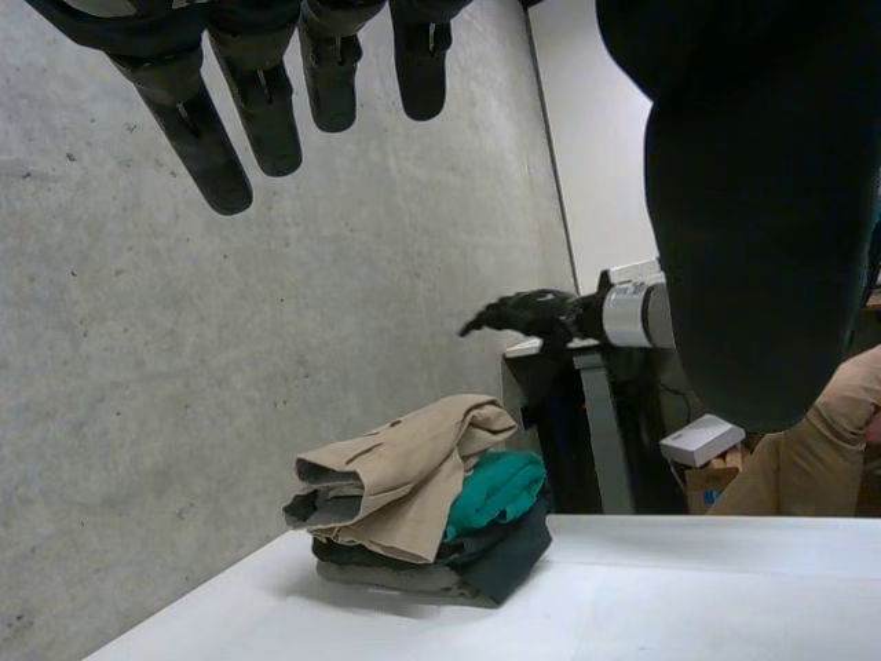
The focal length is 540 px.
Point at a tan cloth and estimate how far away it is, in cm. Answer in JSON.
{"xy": [380, 489], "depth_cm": 52.6}
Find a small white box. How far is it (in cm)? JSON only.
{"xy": [708, 437], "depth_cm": 172.3}
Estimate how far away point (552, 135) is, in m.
2.582
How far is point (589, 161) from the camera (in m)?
2.517
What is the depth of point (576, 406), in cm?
190.4
